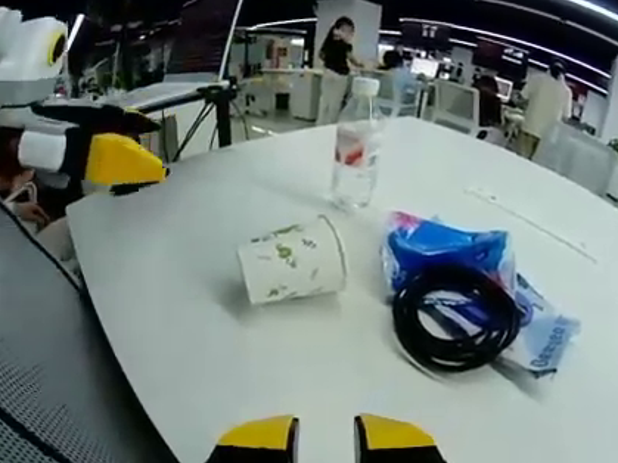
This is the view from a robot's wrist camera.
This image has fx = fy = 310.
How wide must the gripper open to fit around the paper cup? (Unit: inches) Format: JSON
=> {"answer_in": 3.2}
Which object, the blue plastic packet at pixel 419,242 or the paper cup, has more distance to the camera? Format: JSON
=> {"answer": "blue plastic packet"}
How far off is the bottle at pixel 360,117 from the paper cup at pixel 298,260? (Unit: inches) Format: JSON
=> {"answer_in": 8.2}
